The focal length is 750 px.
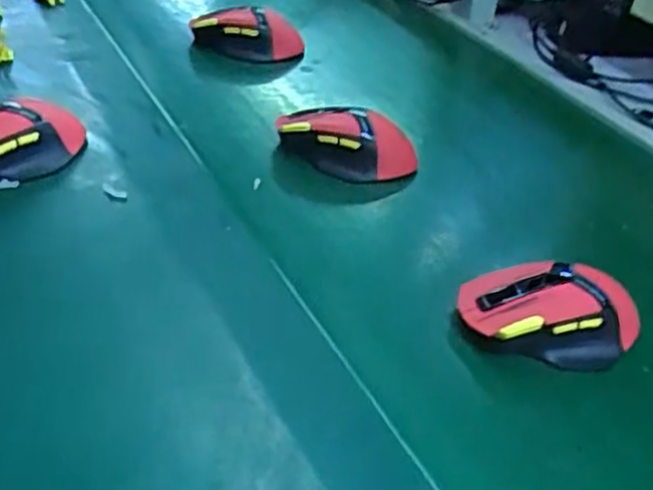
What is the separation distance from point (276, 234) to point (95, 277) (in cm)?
12.8

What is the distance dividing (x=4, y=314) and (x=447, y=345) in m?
0.277

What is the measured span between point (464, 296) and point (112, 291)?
230mm

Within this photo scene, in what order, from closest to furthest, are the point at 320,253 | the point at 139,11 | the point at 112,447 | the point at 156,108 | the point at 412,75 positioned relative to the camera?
1. the point at 112,447
2. the point at 320,253
3. the point at 156,108
4. the point at 412,75
5. the point at 139,11

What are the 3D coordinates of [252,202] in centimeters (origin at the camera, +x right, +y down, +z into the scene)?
(-5.5, -3.2, 55.6)

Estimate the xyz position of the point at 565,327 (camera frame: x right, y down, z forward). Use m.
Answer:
(0.144, 0.050, 0.453)

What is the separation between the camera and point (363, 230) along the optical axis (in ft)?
1.792

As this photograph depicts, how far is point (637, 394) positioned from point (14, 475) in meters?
0.357

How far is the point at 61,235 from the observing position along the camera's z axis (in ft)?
1.712

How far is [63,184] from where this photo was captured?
55.7 centimetres

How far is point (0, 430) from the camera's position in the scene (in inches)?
15.53

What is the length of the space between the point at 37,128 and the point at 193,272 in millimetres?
171

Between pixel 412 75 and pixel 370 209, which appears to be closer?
pixel 370 209

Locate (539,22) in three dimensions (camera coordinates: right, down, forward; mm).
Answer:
(238, -249, 841)

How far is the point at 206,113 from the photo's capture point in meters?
0.693

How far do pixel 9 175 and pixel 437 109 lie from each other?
1.291 ft

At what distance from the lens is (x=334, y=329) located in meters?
0.472

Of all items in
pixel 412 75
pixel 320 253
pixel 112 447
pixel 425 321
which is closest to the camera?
pixel 112 447

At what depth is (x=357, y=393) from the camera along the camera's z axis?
42.8 centimetres

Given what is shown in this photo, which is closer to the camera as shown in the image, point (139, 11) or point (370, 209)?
point (370, 209)

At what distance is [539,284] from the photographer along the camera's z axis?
467 millimetres

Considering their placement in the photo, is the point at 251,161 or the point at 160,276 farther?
the point at 251,161

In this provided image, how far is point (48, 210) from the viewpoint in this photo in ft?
1.772
